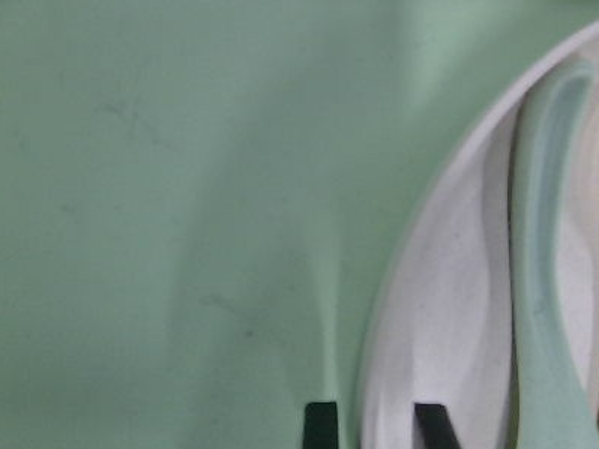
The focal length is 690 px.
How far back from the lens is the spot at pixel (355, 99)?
Approximately 16.2 cm.

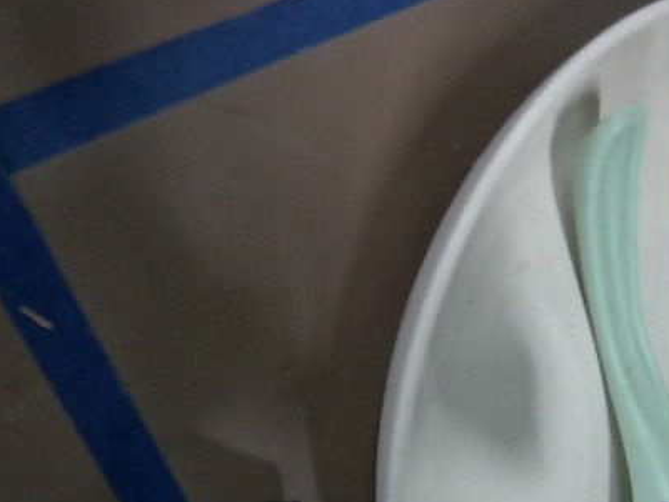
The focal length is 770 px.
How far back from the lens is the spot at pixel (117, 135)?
Approximately 13.4 cm.

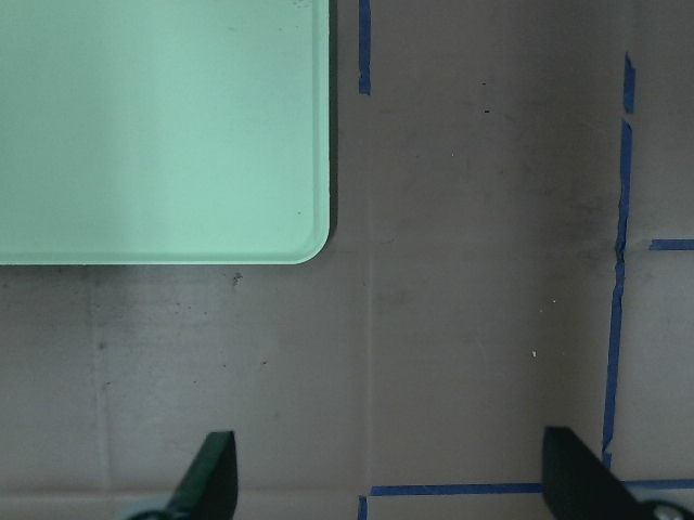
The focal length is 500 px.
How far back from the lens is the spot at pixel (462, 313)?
Approximately 46.2 cm.

